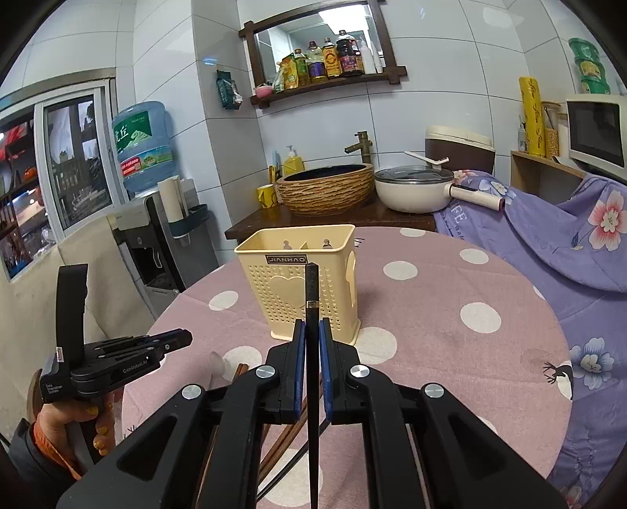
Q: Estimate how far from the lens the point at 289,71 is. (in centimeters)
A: ~85.1 cm.
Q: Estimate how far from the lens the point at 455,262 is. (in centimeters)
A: ~44.0 cm.
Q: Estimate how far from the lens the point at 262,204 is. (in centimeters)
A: ~114.7 cm.
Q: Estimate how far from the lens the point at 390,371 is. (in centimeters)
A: ~26.6 cm.
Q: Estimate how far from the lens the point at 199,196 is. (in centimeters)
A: ~97.0 cm.
